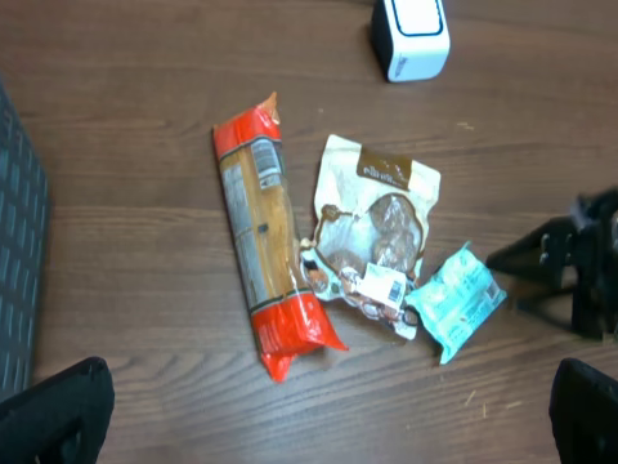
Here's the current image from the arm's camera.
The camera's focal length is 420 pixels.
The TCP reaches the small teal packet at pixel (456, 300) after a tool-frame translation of 144 millimetres right, 195 millimetres down and 307 millimetres forward.
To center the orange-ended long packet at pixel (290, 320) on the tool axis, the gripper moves 32 millimetres left and 172 millimetres down.
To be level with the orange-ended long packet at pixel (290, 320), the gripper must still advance 243 millimetres.
